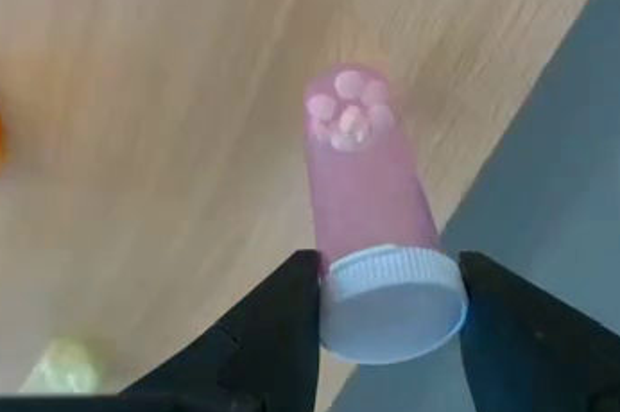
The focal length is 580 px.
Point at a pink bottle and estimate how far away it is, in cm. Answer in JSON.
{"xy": [393, 310], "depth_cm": 9.6}
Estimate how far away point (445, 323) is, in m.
0.10
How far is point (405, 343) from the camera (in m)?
0.10
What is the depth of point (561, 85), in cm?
19.3
